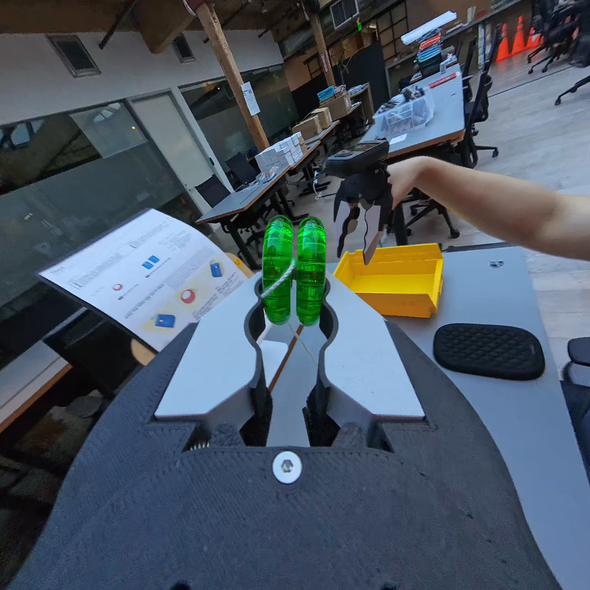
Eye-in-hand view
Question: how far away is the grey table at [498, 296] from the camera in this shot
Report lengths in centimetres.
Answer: 62.3 cm

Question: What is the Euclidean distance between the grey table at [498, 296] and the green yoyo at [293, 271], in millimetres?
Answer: 718 mm

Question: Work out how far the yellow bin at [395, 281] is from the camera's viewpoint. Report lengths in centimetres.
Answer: 80.9 cm

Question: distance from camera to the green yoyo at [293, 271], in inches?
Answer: 4.7 in

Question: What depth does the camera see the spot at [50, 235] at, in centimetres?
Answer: 310.2 cm

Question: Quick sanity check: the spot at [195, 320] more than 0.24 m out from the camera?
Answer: Yep

